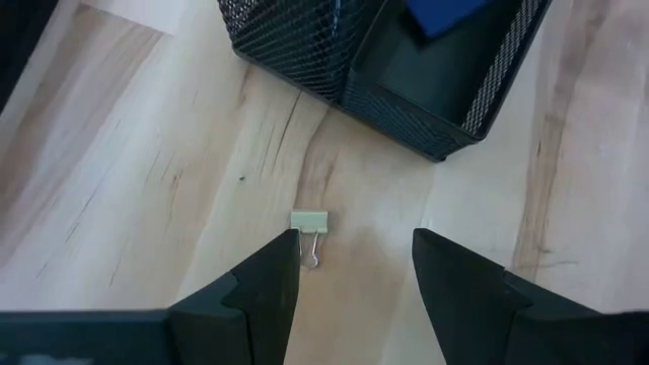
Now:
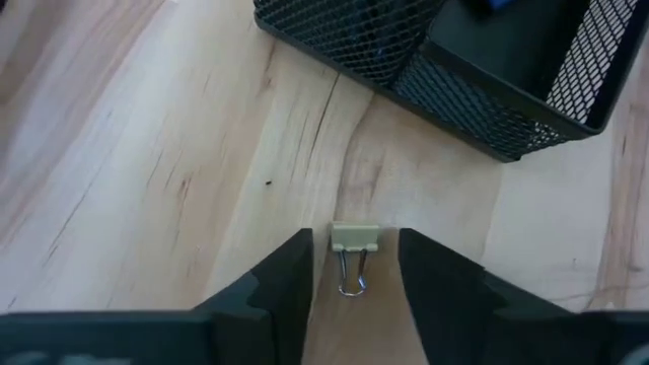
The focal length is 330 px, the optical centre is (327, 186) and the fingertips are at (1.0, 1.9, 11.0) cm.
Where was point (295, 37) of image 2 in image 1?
[264, 63]
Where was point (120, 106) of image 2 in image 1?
[127, 116]
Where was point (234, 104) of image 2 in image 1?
[216, 116]
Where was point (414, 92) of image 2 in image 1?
[358, 108]
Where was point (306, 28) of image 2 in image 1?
[272, 57]
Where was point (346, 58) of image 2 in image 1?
[303, 79]
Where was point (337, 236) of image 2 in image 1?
[295, 221]
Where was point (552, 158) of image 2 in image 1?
[476, 158]
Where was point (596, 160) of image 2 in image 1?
[514, 161]
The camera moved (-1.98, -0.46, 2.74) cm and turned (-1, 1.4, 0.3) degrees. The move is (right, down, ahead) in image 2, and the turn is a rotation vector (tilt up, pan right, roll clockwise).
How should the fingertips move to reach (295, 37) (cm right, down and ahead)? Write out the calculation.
In image 1: (264, 63)
Lens distortion: small
Without the rotation = (264, 63) rotated by (1, -1.4, -0.3) degrees = (254, 56)
Disparity in x = 254 − 295 = -41 px
Pixels from centre = 254 − 327 = -73 px
Depth = (focal length × move right − pixels from centre × move ahead) / disparity = (330 × (-1.98) − (-73) × 2.74) / (-41) = (-653.4 − (-200.02)) / (-41) = -453.38 / (-41) = 11.1 cm
Right of the camera = (x − centre x) × depth / focal length = (295 − 327) × 11.1 / 330 = -1.1 cm
Down from the camera = (y − centre y) × depth / focal length = (37 − 186) × 11.1 / 330 = -5.0 cm
From the fingertips = (right, down, depth) − fingertips = (-1.1, -5.0, 11.1) − (1.0, 1.9, 11.0) = (-2.1, -6.9, 0.1) cm
Would closing now pinch that exact spot? no
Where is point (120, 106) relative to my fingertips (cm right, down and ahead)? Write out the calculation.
In image 1: (127, 116)
Lens distortion: small
Without the rotation = (127, 116) rotated by (1, -1.4, -0.3) degrees = (115, 110)
Disparity in x = 115 − 120 = -5 px, too small to triangulate
Estimated depth ≈ 11.4 cm
Right of the camera ≈ -7.3 cm
Down from the camera ≈ -2.8 cm
From the fingertips = (right, down, depth) − fingertips = (-7.3, -2.8, 11.4) − (1.0, 1.9, 11.0) = (-8.3, -4.7, 0.4) cm
Would closing now pinch that exact spot? no
